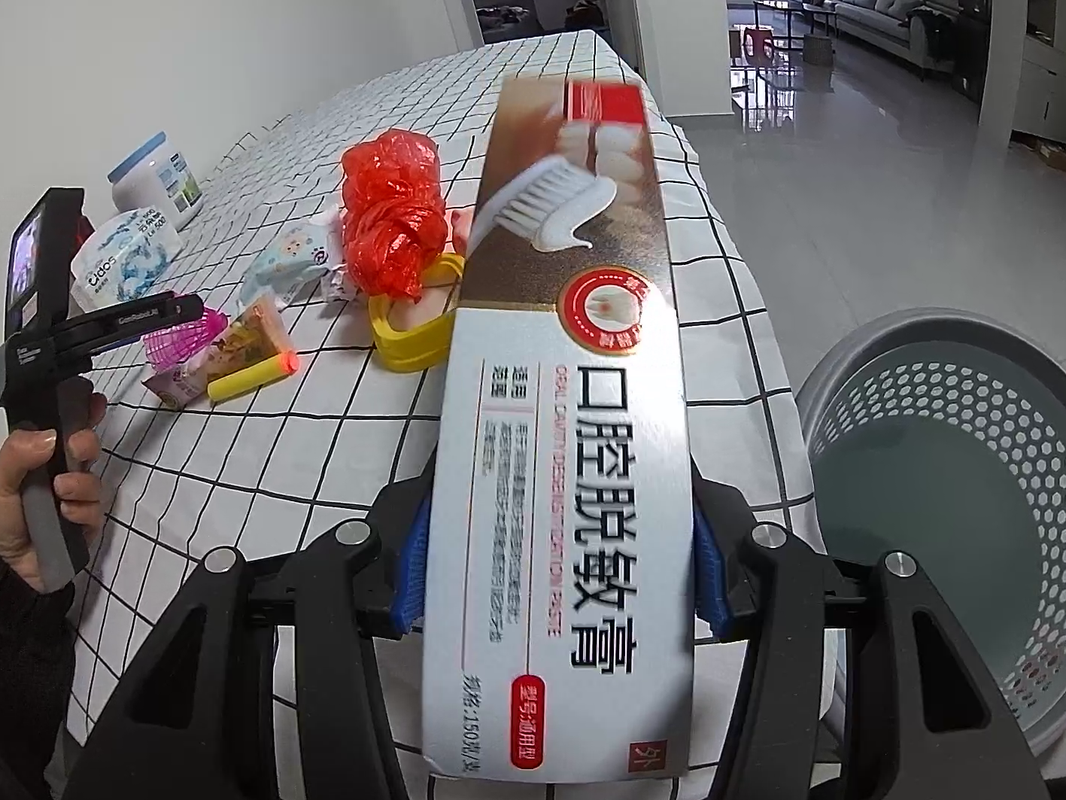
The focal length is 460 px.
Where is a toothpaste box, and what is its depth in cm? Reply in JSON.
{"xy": [559, 622], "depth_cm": 7.5}
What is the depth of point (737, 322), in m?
0.206
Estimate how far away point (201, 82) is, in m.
0.666
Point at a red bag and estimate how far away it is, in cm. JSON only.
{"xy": [396, 231], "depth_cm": 22.8}
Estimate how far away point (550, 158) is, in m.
0.127
